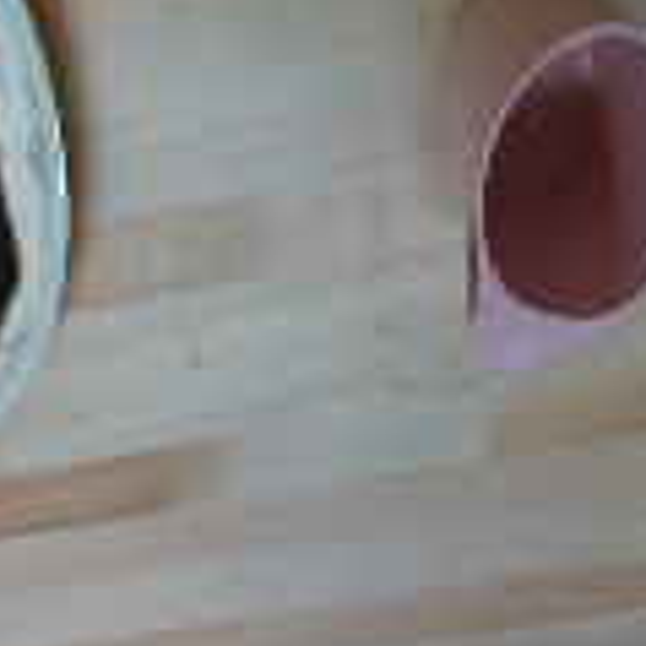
Compare pixel (73, 247) with pixel (138, 643): which one is closer to the camera?
a. pixel (138, 643)
b. pixel (73, 247)
b.
I'd like the distance from the camera to pixel (29, 328).
a. 57.9 centimeters
b. 16.4 centimeters
c. 8.8 centimeters
d. 30.8 centimeters
d.
Based on this photo, what's the distance between pixel (29, 328) and pixel (181, 475)?
a. 1.2 centimeters
b. 9.0 centimeters
c. 4.5 centimeters
d. 2.3 centimeters
b.
What distance is there between pixel (138, 643) and pixel (73, 247)?
a. 17.3 centimeters
b. 8.6 centimeters
a.
Quick one: depth of pixel (181, 475)?
a. 6.5 centimeters
b. 19.7 centimeters
c. 11.4 centimeters
d. 34.3 centimeters
d.
